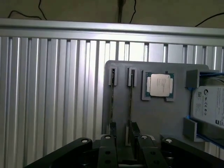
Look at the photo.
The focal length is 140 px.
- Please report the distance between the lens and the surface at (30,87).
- Approximately 28.3 centimeters
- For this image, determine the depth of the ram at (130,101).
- Approximately 26.9 centimeters
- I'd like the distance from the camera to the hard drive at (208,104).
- Approximately 22.0 centimeters
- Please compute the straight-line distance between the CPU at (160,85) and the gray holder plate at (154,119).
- Approximately 7.0 centimeters
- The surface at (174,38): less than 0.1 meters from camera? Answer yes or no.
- No
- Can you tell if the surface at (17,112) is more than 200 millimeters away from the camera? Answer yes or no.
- Yes
